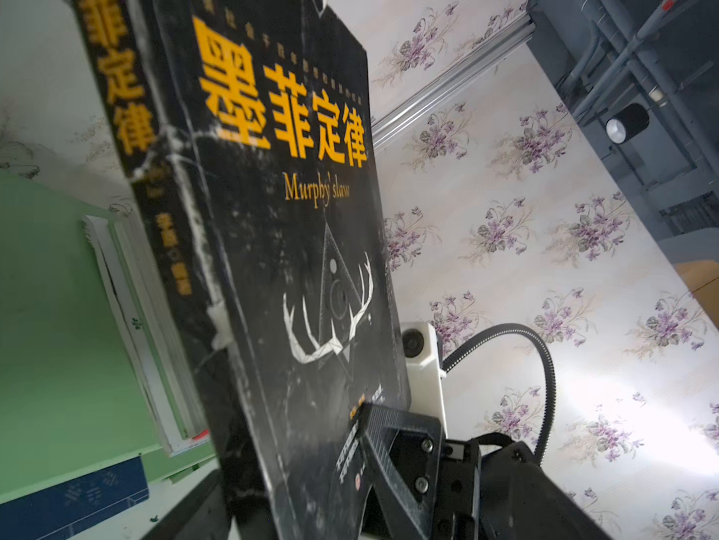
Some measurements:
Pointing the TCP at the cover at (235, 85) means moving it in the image up.
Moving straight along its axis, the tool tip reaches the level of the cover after 4.9 cm.
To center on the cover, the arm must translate left.
